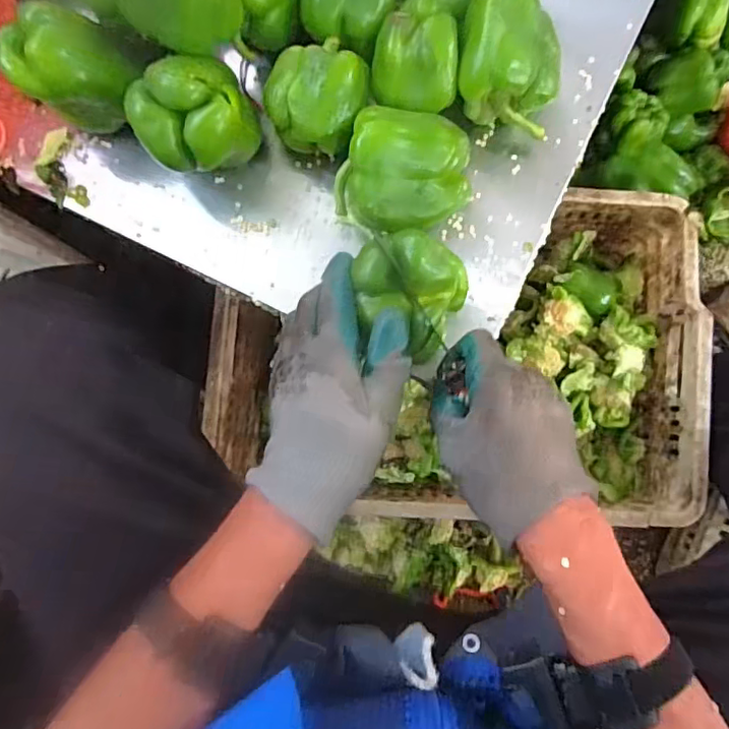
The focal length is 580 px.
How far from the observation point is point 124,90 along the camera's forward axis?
455 mm

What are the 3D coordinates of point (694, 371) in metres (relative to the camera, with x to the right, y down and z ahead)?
(0.348, 0.007, 0.583)

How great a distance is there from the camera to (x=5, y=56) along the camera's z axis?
17.37 inches

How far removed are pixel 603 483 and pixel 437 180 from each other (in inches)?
16.22

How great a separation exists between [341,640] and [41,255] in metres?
0.449

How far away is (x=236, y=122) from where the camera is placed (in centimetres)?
45.6

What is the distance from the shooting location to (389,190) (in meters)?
0.441

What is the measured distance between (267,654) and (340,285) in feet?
0.786

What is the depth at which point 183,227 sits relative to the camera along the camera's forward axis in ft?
1.676

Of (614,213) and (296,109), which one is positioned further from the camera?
(614,213)

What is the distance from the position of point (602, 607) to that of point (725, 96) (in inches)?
31.09

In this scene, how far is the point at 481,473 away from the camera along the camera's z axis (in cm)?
37.8

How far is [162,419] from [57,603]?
0.423 ft

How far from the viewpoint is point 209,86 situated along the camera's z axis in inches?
17.15

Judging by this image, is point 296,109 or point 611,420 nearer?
point 296,109

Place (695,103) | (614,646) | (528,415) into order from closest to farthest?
(614,646) < (528,415) < (695,103)

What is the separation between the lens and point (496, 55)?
1.382 ft

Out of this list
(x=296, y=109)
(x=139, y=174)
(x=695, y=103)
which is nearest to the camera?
(x=296, y=109)

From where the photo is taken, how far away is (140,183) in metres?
0.515

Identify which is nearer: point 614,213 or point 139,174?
point 139,174

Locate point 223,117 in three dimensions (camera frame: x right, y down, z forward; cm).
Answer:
(-10.4, -18.7, 44.5)

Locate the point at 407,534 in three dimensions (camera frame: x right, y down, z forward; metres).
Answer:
(0.062, 0.228, 0.798)

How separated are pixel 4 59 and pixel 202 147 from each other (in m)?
0.149
